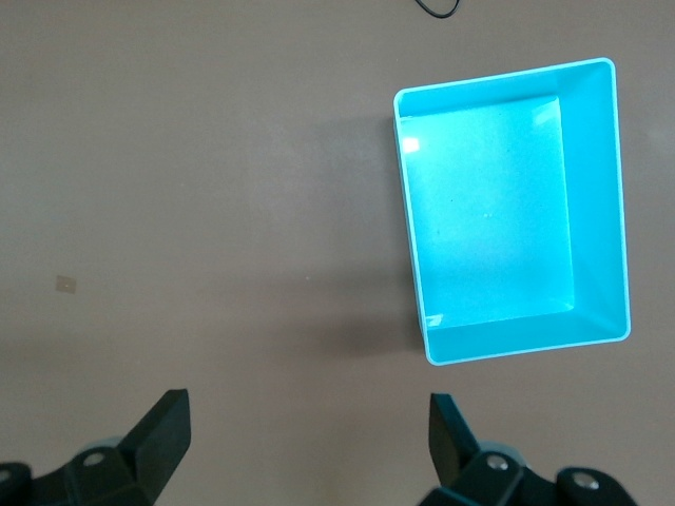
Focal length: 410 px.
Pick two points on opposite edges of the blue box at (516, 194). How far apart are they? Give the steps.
Actual size ≈ 32.3 cm
Edge pixels: (502, 75), (536, 350)
Apparent size = √((536 − 502)² + (350 − 75)²) = 277 px
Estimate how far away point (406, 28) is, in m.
0.533
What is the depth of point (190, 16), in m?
0.538
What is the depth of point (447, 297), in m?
0.578
